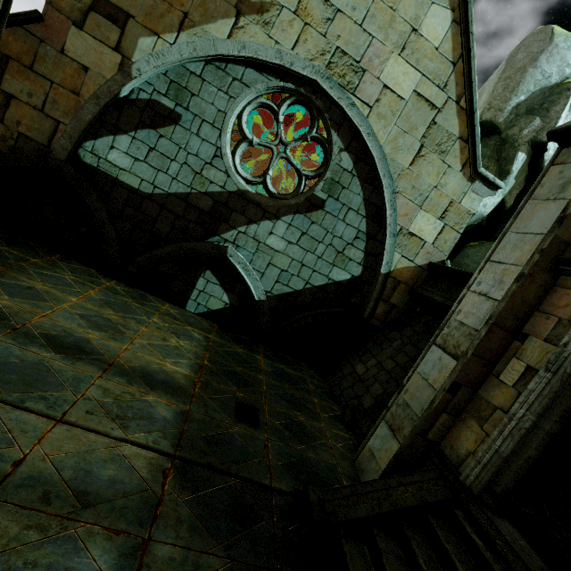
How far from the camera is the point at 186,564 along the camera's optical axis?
2.71m

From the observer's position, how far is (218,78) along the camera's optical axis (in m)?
6.84

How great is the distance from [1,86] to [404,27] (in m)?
9.42

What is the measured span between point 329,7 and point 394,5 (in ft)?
5.25

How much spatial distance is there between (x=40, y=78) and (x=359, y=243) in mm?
8515

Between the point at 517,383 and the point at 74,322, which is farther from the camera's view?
the point at 74,322

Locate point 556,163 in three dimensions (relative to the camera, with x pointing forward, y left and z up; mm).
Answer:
(4426, -4198, 1888)

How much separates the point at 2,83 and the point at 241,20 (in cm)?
550

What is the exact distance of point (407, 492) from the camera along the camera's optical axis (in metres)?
4.02

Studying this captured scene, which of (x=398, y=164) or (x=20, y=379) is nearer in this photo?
(x=20, y=379)

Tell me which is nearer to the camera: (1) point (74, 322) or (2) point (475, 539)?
(2) point (475, 539)

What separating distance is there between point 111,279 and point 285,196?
16.6 ft

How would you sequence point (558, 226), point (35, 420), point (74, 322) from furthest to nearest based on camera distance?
point (74, 322) → point (558, 226) → point (35, 420)

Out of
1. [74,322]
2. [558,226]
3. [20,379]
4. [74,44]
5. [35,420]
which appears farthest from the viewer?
[74,44]

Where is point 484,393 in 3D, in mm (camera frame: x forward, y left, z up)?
(4344, -3034, -1649)

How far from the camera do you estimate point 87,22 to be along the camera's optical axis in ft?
20.5

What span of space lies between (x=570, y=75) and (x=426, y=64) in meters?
10.4

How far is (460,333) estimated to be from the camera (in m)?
4.59

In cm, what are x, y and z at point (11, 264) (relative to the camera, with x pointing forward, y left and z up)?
(578, 555, 42)

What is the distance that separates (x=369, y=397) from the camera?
272 inches

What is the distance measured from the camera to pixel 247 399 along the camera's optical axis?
5.60 m

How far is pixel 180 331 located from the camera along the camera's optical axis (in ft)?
22.1

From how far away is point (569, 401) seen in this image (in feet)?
11.3
